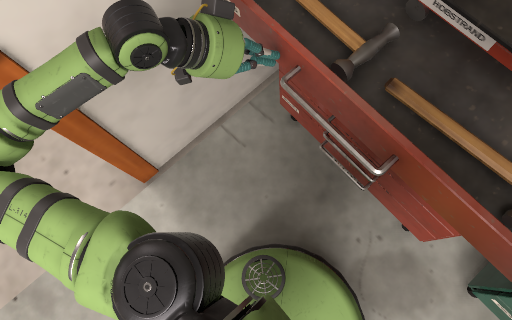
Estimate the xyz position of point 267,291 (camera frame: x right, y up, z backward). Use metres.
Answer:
(0.035, -0.403, -1.086)

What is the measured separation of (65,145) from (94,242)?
138.7cm

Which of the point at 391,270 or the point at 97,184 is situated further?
the point at 97,184

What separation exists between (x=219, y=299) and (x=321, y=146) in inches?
34.80

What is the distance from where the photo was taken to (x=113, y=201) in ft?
4.792

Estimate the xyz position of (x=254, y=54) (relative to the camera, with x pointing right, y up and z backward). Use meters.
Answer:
(-0.002, 0.166, -0.556)

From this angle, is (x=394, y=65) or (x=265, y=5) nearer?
(x=394, y=65)

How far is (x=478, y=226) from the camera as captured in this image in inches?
17.89

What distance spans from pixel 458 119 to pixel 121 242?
0.516 metres

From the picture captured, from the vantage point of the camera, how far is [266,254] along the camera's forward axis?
113.6 centimetres

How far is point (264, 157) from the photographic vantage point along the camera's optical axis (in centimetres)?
146.4

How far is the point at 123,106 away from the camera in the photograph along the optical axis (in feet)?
3.381

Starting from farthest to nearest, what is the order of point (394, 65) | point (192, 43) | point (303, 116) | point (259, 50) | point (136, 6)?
point (303, 116), point (394, 65), point (259, 50), point (192, 43), point (136, 6)

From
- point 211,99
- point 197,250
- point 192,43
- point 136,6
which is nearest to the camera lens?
point 197,250

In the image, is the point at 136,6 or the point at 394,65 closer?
the point at 136,6

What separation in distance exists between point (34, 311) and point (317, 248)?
1112mm

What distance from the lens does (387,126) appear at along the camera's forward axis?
47.7 cm

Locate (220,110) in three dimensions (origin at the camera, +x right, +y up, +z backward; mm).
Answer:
(-149, 207, -1484)

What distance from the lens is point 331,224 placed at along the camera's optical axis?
136.6 cm

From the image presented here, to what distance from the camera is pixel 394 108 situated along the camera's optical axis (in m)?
0.568

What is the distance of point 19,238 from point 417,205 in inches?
36.92

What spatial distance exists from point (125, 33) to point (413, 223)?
1024 millimetres

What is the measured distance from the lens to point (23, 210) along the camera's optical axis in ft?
1.247
